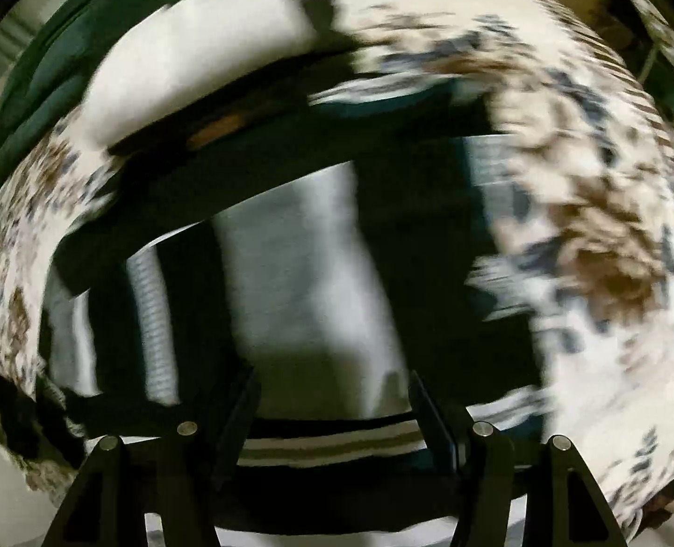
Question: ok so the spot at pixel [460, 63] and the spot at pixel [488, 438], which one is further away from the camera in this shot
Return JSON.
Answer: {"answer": "spot at pixel [460, 63]"}

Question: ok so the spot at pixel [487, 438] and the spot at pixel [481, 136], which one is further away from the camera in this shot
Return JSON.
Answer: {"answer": "spot at pixel [481, 136]"}

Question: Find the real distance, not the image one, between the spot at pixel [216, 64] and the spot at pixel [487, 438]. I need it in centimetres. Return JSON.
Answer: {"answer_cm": 29.8}

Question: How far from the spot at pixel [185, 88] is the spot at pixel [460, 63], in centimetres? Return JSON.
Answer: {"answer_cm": 26.5}

